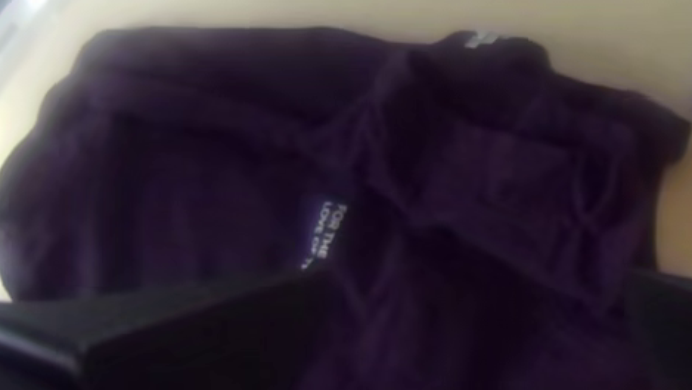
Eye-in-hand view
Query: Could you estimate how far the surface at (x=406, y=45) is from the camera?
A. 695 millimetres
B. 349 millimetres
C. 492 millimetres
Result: B. 349 millimetres
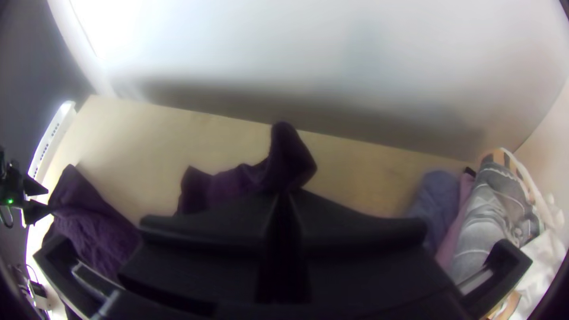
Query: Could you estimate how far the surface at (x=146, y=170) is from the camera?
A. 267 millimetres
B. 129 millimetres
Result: A. 267 millimetres
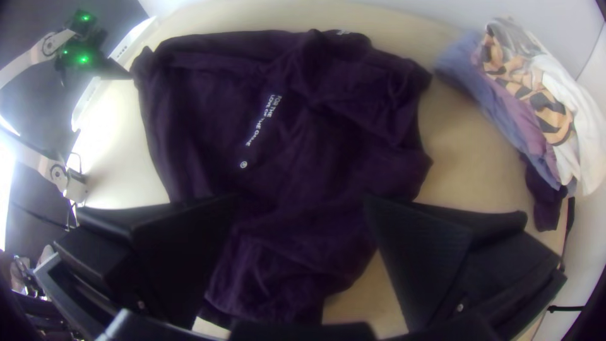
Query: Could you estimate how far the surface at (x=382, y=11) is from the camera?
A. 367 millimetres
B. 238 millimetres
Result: A. 367 millimetres
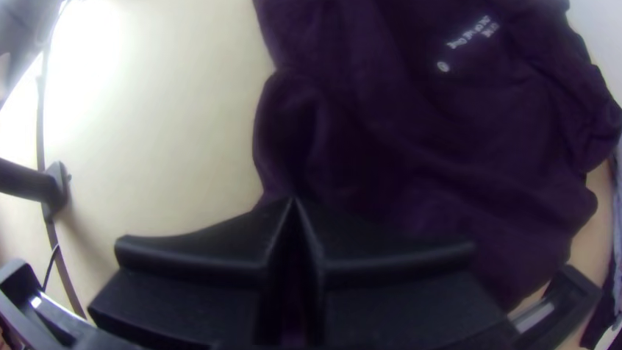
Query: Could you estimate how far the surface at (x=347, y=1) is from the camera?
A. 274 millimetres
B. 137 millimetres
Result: B. 137 millimetres
